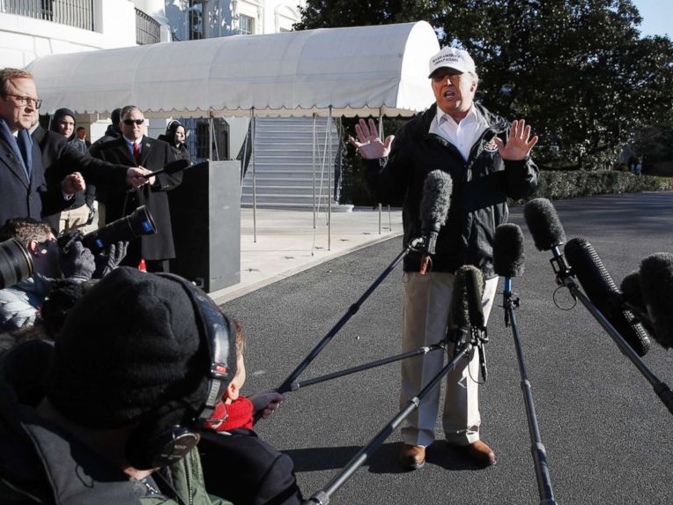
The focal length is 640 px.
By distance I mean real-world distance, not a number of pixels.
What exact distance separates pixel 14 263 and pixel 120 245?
2.75m

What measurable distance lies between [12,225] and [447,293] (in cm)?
233

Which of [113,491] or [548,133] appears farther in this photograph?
[548,133]

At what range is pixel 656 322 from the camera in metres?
1.66

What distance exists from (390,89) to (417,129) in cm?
646

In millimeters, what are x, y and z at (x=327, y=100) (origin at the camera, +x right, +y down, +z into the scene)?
(-154, -2485, 10330)

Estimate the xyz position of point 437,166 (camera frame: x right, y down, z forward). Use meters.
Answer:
(0.56, -0.48, 3.55)

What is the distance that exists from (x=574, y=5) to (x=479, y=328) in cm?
2251

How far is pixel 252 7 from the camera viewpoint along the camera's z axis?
92.2 feet

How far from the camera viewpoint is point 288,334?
628 centimetres

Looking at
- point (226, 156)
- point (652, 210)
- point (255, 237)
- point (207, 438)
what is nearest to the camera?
point (207, 438)

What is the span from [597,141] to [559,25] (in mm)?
5401

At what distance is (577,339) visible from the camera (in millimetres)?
6218

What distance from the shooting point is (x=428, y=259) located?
11.0 feet

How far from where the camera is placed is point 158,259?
5.95 metres

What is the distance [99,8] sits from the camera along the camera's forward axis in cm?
1651

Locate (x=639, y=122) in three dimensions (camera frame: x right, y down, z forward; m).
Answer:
(11.35, -4.86, 24.26)

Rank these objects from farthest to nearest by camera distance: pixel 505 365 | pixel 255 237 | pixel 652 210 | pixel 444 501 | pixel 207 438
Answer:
pixel 652 210
pixel 255 237
pixel 505 365
pixel 444 501
pixel 207 438

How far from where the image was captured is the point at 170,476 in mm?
1370

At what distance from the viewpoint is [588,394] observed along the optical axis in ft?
15.8

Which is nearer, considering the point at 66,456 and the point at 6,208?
the point at 66,456

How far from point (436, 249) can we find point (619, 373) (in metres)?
2.64

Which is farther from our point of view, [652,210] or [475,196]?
[652,210]
